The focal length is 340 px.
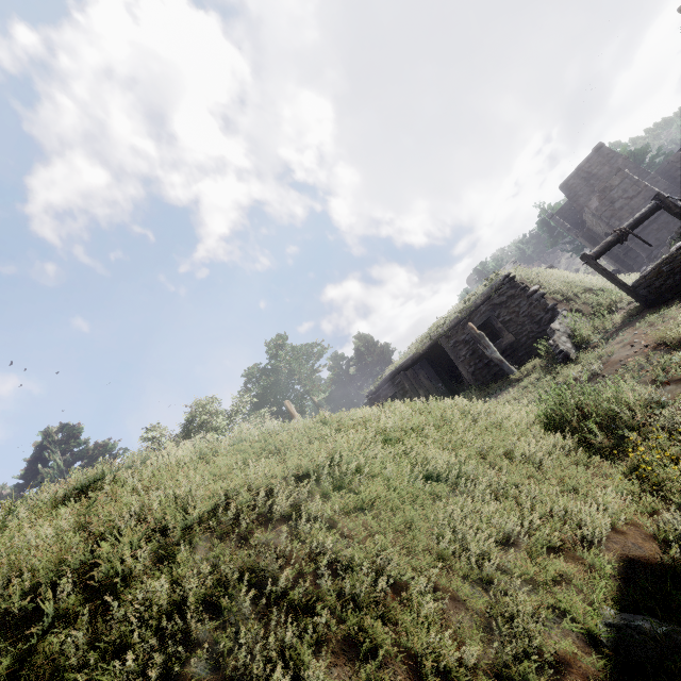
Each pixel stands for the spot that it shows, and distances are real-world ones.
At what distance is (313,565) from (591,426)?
4007 mm

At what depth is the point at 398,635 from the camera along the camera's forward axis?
195 centimetres

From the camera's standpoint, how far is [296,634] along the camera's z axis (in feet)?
6.02

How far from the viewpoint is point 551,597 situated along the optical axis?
2270 mm

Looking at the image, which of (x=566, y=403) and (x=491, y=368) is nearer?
(x=566, y=403)

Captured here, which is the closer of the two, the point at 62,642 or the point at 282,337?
the point at 62,642

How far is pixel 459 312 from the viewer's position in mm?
12953

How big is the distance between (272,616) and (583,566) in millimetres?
2281

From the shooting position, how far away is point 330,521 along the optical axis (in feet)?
8.84

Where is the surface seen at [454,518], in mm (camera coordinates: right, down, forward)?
(938, 1462, 2793)

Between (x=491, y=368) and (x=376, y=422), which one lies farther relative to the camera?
(x=491, y=368)

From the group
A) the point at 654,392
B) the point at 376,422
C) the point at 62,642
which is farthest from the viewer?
the point at 654,392

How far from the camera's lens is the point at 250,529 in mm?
2504

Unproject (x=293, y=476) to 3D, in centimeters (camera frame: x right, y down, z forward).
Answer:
(-43, 123, 308)

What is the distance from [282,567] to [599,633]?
1944 mm

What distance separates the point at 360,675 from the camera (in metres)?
1.81

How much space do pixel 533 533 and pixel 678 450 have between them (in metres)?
1.83

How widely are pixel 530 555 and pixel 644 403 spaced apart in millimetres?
3110

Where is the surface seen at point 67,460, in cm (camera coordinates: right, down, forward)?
(-2470, 1083, 3081)

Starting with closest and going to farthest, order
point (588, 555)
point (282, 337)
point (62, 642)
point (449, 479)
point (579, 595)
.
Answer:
point (62, 642), point (579, 595), point (588, 555), point (449, 479), point (282, 337)

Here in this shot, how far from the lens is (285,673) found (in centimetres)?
171

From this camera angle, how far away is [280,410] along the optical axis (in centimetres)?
3375

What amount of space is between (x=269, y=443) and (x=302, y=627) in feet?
5.67
